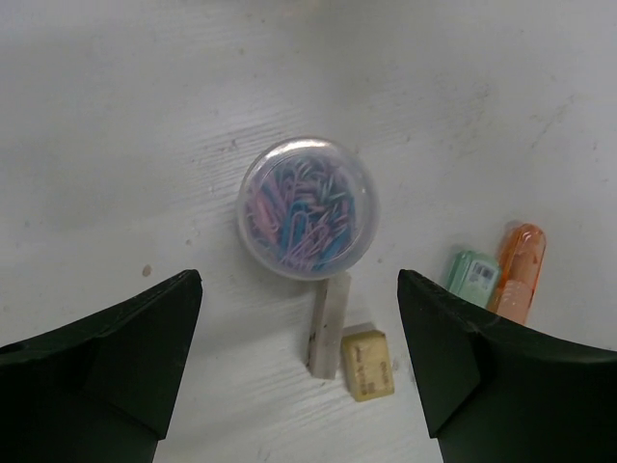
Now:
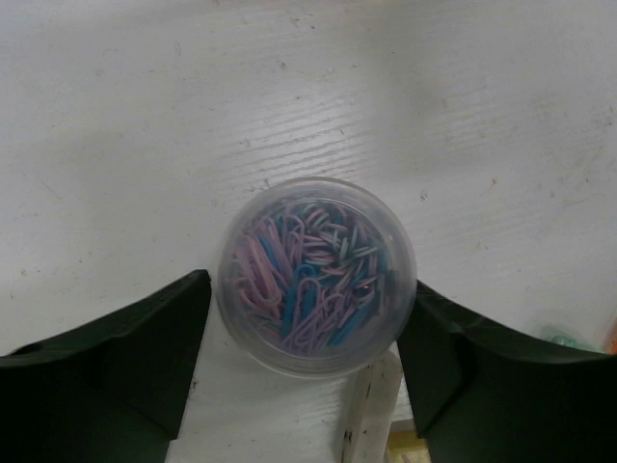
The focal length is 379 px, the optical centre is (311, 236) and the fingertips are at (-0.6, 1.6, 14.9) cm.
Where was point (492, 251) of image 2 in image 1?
[410, 190]
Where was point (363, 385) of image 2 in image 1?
[322, 295]
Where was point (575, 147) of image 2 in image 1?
[463, 112]
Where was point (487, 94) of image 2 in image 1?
[397, 72]
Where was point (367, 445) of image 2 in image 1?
[328, 336]
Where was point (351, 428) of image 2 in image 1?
[315, 329]
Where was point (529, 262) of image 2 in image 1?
[438, 198]
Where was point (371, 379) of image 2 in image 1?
[327, 289]
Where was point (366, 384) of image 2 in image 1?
[324, 293]
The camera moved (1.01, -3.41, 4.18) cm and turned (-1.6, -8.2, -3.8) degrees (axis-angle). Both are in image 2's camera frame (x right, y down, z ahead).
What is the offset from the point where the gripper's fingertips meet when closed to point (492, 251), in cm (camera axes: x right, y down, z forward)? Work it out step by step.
In image 1: (410, 190)
Lens distortion: small
With the camera's turn undone = (410, 190) rotated by (1.6, 8.2, 3.8) degrees = (475, 186)
Disparity in y = 186 − 251 = -65 px
Pixels from centre = 186 − 236 = -50 px
Depth = (focal length × move down − pixels from centre × move ahead) / disparity = (379 × (-3.41) − (-50) × 4.18) / (-65) = (-1292.39 − (-209)) / (-65) = -1083.39 / (-65) = 16.7 cm
Right of the camera = (x − centre x) × depth / focal length = (492 − 311) × 16.7 / 379 = 8.0 cm
Down from the camera = (y − centre y) × depth / focal length = (251 − 236) × 16.7 / 379 = 0.7 cm
From the fingertips = (right, down, depth) − fingertips = (8.0, 0.7, 16.7) − (-0.6, 1.6, 14.9) = (8.6, -0.9, 1.8) cm
Would the fingertips close on that exact spot? no
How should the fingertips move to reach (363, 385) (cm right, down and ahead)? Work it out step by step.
In image 1: (322, 295)
Lens distortion: small
With the camera's turn undone = (322, 295) rotated by (1.6, 8.2, 3.8) degrees = (373, 287)
Disparity in y = 287 − 385 = -98 px
Pixels from centre = 287 − 236 = 51 px
Depth = (focal length × move down − pixels from centre × move ahead) / disparity = (379 × (-3.41) − 51 × 4.18) / (-98) = (-1292.39 − 213.18) / (-98) = -1505.57 / (-98) = 15.4 cm
Right of the camera = (x − centre x) × depth / focal length = (363 − 311) × 15.4 / 379 = 2.1 cm
Down from the camera = (y − centre y) × depth / focal length = (385 − 236) × 15.4 / 379 = 6.1 cm
From the fingertips = (right, down, depth) − fingertips = (2.1, 6.1, 15.4) − (-0.6, 1.6, 14.9) = (2.7, 4.5, 0.5) cm
Would the fingertips close on that exact spot? no
